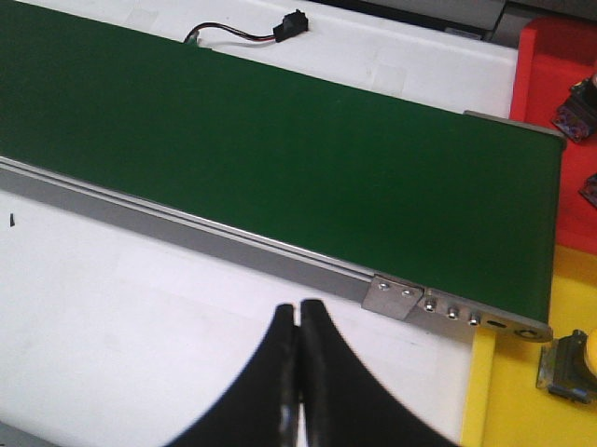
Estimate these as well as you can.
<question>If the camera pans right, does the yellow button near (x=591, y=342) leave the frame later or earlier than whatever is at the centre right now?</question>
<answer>later</answer>
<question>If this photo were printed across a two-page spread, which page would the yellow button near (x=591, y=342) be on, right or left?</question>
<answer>right</answer>
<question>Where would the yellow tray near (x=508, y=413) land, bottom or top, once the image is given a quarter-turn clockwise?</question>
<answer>bottom</answer>
